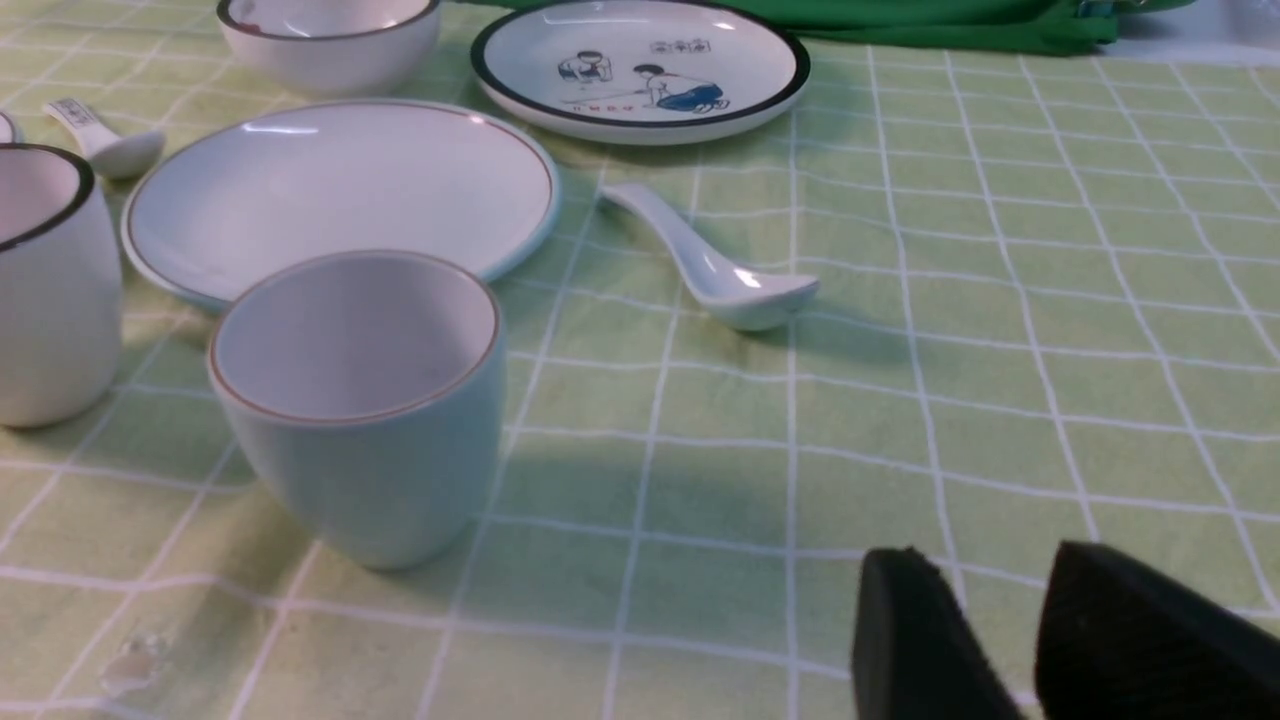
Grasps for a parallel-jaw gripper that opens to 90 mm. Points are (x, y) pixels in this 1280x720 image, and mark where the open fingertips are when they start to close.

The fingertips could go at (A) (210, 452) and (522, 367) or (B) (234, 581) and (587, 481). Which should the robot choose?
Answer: A

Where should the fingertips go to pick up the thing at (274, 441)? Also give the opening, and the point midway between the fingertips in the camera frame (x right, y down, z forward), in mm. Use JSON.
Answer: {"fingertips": [[203, 446], [534, 377]], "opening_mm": 90, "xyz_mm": [-79, 9, 255]}

